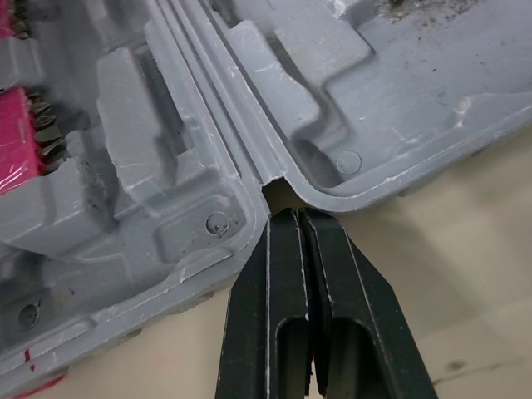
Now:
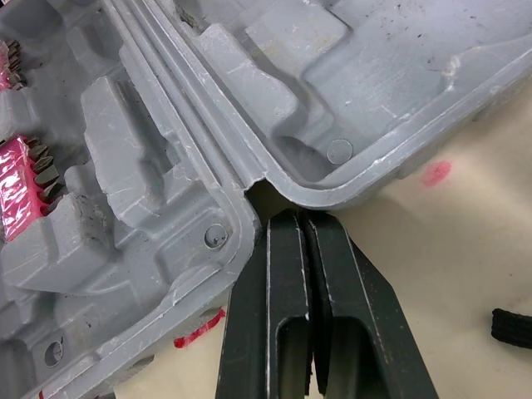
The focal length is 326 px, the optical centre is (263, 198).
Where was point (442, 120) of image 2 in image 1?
moved
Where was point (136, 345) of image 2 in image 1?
moved
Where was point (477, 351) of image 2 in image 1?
out of view
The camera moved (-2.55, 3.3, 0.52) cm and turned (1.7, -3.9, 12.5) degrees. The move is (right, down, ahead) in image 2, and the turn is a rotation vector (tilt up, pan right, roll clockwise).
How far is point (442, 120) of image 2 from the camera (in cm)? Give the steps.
Same point in image 1: it moved, so can't triangulate
Depth by eye ≈ 7.6 cm
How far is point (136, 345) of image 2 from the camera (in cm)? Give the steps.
Same point in image 1: it moved, so can't triangulate
Depth by eye ≈ 8.2 cm
